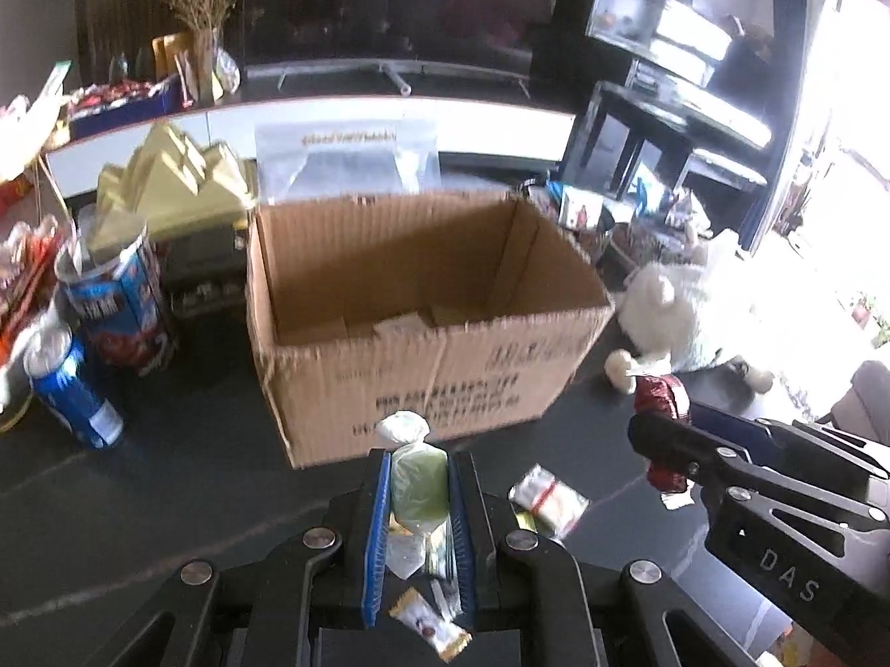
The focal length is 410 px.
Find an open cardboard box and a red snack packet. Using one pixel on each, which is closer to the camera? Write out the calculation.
Open cardboard box: at (425, 309), depth ≈ 41.7 cm
Red snack packet: at (662, 401), depth ≈ 14.2 cm
Comparison: 14.2 < 41.7
Answer: red snack packet
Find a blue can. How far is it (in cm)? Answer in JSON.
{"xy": [75, 398], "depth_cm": 23.3}
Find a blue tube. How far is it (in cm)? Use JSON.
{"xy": [118, 302], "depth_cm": 26.5}
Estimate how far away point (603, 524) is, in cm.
31.1
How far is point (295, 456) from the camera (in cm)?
29.2
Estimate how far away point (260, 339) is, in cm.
20.7
